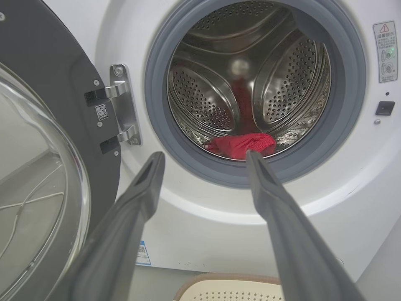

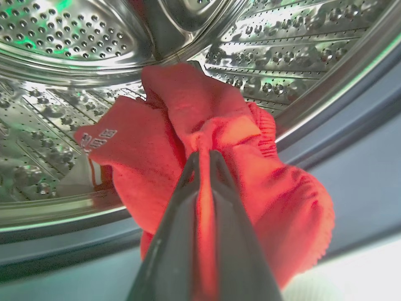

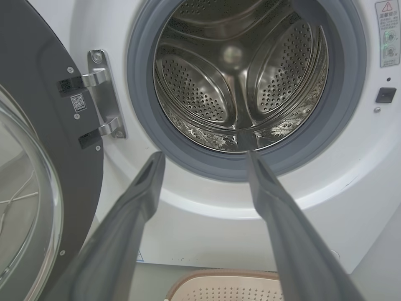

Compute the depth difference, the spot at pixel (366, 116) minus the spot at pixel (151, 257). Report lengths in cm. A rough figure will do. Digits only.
-25
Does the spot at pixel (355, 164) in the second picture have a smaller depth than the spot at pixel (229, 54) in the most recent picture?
yep
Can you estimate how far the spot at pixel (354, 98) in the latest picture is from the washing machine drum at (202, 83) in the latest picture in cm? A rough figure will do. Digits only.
46
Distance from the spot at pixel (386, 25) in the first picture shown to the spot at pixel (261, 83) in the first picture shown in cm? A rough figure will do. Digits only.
42
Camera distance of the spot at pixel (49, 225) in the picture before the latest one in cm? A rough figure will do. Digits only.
14
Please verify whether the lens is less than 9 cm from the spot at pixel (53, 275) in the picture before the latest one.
nope
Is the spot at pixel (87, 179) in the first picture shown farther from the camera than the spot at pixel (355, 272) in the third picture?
nope
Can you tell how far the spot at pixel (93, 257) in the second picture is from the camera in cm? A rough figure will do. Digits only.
14
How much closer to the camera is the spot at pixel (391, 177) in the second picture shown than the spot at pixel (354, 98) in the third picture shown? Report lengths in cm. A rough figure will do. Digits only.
17
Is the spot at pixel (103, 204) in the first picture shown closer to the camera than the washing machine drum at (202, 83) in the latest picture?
yep
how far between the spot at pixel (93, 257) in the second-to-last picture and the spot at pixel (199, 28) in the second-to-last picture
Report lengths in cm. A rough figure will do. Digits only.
35
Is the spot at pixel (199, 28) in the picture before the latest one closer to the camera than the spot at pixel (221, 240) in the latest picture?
yep
